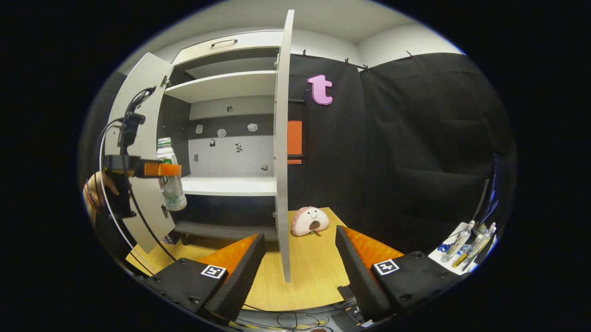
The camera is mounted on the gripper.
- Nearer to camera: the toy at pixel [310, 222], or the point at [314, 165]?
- The toy at pixel [310, 222] is closer to the camera.
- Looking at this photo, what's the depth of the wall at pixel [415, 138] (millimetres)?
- 681 mm or so.
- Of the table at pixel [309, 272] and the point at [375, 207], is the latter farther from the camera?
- Yes
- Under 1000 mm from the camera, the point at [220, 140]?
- Yes
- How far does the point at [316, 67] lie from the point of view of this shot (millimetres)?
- 897 mm or so.
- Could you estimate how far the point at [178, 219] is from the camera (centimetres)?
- Looks like 52.9 cm.
